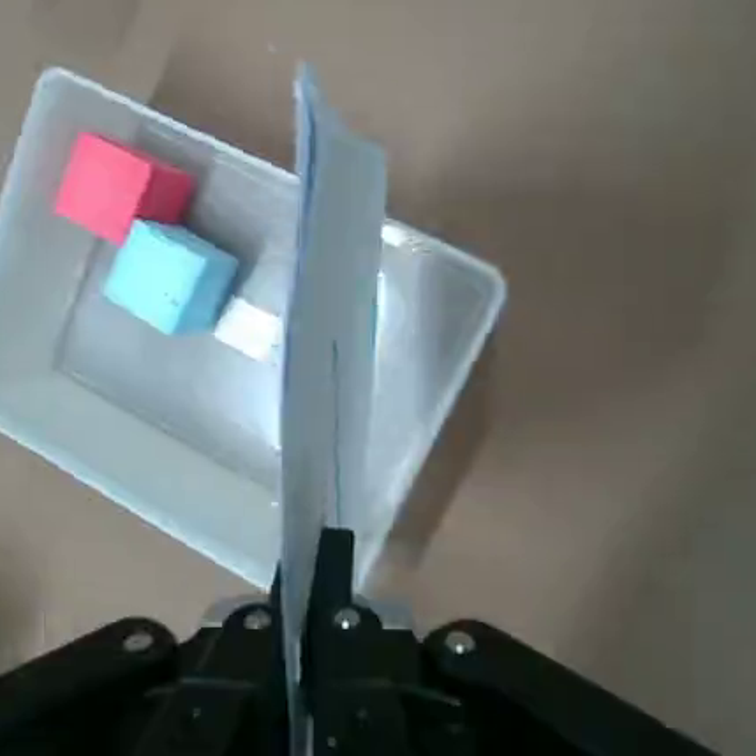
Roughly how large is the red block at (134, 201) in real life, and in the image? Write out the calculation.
Physical size ≈ 8.3 cm
Edge pixels: (66, 173), (178, 219)
Size in pixels = √((178 − 66)² + (219 − 173)²) = 121 px
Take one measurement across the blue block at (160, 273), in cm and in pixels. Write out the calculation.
Physical size ≈ 8.3 cm
Edge pixels: (118, 252), (223, 305)
Size in pixels = √((223 − 118)² + (305 − 252)²) = 118 px
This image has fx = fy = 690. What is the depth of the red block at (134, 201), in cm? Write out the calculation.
Distance = focal length × physical size / size in pixels = 690 × 8.3 / 121 = 47.3 cm
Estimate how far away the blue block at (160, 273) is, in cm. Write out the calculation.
Distance = focal length × physical size / size in pixels = 690 × 8.3 / 118 = 48.5 cm
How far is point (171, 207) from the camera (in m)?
0.509
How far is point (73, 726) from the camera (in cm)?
9.4
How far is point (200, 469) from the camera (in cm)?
52.2
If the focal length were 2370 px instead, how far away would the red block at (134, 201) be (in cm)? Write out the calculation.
Distance = focal length × physical size / size in pixels = 2370 × 8.3 / 121 = 162.6 cm
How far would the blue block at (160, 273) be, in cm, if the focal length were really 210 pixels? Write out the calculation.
Distance = focal length × physical size / size in pixels = 210 × 8.3 / 118 = 14.8 cm
